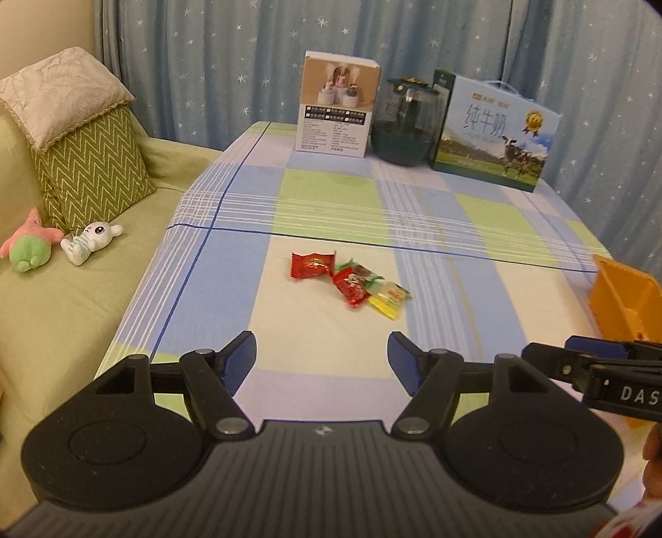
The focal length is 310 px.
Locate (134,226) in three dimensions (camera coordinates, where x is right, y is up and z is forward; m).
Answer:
(-0.600, 0.110, 0.850)

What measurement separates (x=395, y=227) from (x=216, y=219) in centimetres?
23.5

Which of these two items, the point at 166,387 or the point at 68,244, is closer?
the point at 166,387

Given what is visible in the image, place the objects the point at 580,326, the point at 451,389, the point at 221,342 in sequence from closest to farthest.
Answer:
1. the point at 451,389
2. the point at 221,342
3. the point at 580,326

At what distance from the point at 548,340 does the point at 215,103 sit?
118.3cm

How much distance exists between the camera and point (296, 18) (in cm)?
69.9

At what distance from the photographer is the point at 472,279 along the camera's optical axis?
351 millimetres

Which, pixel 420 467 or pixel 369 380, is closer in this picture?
pixel 420 467

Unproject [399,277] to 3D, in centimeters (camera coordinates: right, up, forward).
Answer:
(8.5, -1.8, 33.9)

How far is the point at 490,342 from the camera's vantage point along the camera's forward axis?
28.1 cm

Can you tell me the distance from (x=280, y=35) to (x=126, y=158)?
65.1 cm

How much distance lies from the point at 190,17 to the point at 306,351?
1.157 m

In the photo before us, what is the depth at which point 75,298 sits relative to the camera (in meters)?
0.621

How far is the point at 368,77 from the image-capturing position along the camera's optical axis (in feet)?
1.551

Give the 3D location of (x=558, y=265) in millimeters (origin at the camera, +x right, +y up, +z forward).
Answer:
(383, -5, 399)

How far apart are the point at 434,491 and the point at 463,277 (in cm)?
34.7

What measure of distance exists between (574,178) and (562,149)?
104 millimetres

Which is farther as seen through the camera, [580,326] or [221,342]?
[580,326]

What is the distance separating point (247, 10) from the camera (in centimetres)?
69.3

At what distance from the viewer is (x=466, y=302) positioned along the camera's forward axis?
0.321 m

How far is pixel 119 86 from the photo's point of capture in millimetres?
783

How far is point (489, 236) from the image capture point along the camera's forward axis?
42.5 centimetres

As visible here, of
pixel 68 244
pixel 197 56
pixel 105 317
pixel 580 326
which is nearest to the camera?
pixel 580 326
